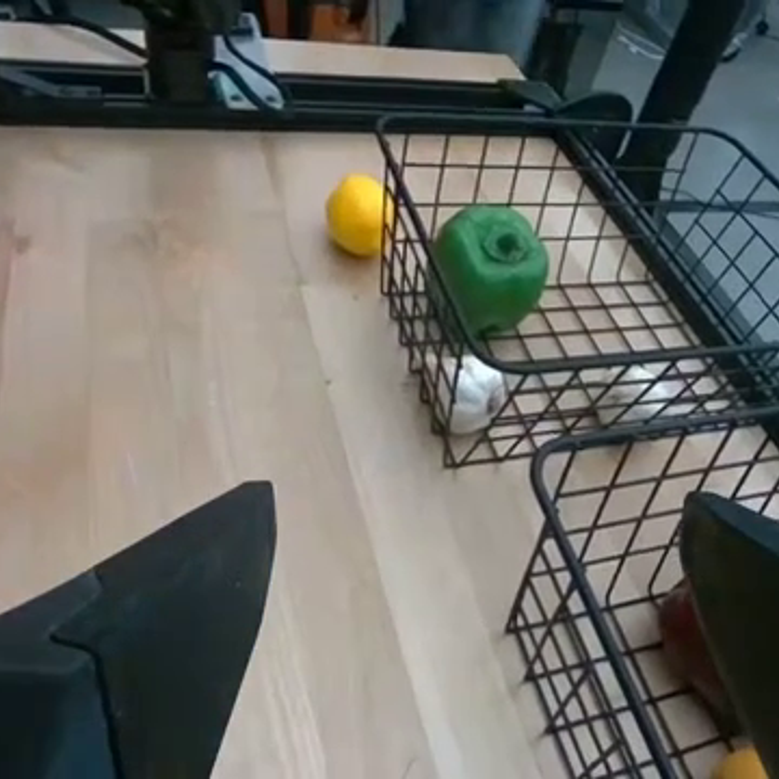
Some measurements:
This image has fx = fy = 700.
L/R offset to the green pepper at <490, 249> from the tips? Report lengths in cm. right 3.4 cm
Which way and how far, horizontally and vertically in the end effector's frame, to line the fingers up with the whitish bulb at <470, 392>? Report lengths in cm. right 1.9 cm and down 8.9 cm
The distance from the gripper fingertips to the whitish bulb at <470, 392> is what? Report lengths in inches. 12.1 in
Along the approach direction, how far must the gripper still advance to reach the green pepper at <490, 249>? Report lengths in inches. 14.3 in
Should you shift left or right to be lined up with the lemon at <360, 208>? left
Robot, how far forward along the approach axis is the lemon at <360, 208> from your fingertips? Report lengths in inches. 16.9 in
